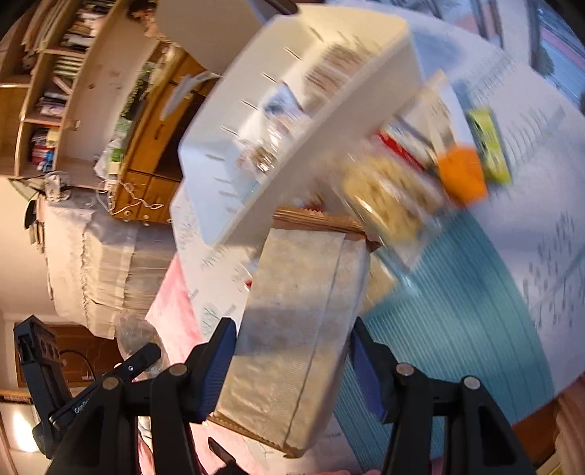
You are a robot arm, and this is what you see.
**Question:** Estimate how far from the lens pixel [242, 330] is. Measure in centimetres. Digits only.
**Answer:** 11.1

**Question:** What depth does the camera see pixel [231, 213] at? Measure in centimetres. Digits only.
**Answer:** 32.5

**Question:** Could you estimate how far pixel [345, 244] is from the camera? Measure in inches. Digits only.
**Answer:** 4.7

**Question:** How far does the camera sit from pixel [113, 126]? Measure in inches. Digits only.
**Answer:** 45.5

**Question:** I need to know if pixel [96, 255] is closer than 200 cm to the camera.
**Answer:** Yes.

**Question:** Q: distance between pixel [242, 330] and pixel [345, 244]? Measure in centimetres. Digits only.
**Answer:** 6.6

